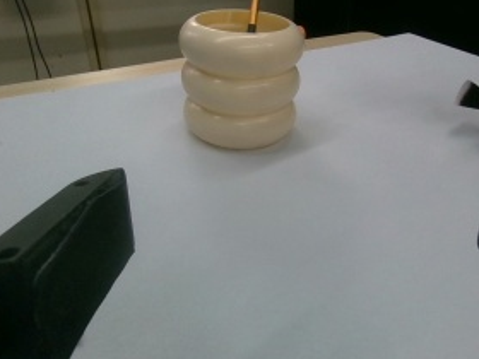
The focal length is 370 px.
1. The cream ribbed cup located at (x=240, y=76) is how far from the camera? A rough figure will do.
28 centimetres
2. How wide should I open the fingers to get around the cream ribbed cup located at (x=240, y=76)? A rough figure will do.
10 centimetres
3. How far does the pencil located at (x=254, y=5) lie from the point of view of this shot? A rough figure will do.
33 centimetres
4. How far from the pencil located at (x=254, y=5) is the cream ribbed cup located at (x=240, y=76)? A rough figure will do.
9 centimetres
